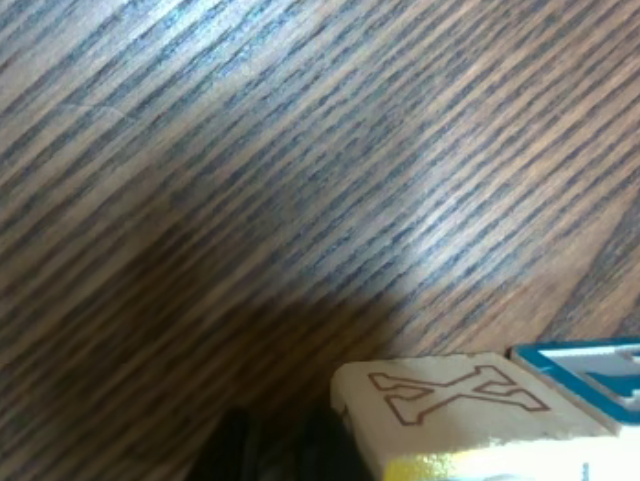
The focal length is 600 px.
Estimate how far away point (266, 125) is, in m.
0.090
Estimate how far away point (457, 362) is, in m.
0.094
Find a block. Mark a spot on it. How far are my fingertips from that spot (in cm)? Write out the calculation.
Where the fingertips would meet: at (268, 436), depth ≈ 9.5 cm
Block: at (481, 447), depth ≈ 6.9 cm
Forward = object depth - fingertip depth = 6.9 - 9.5 = -2.6 cm
Right of the fingertips ≈ 2.5 cm
Down from the fingertips ≈ -0.8 cm
Straight-line distance = sqrt(forward^2 + right^2 + down^2) = sqrt((-2.6)^2 + 2.5^2 + (-0.8)^2) = 3.7 cm
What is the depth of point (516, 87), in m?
0.093
